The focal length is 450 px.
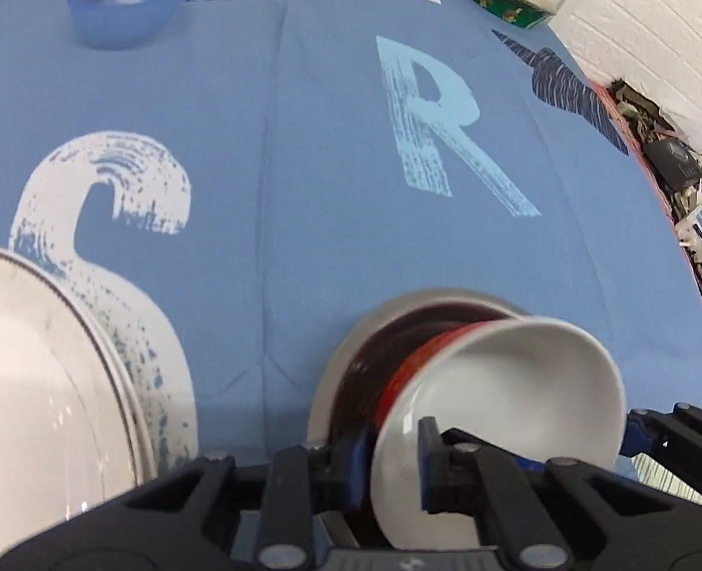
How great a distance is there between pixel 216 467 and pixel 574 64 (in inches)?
28.56

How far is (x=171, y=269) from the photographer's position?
203 millimetres

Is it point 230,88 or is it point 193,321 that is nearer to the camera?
point 193,321

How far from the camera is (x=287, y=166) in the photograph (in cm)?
25.9

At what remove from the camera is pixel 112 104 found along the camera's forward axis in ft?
0.790

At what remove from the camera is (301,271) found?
8.89 inches

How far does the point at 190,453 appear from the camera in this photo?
0.165 metres

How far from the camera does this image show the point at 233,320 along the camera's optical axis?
0.201m

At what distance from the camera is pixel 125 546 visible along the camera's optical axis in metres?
0.056

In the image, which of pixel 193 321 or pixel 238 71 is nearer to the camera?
pixel 193 321

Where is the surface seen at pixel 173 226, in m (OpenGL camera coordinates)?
(-0.091, 0.031, -0.215)

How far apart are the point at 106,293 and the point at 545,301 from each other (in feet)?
0.847

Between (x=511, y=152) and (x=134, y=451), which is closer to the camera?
(x=134, y=451)

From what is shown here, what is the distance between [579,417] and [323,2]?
17.22 inches

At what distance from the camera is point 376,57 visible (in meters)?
0.359

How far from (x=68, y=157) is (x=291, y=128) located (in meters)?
0.143

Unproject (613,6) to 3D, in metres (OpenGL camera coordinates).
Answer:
(0.484, 0.568, -0.638)

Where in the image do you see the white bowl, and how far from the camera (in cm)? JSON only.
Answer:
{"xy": [520, 375], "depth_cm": 15.7}
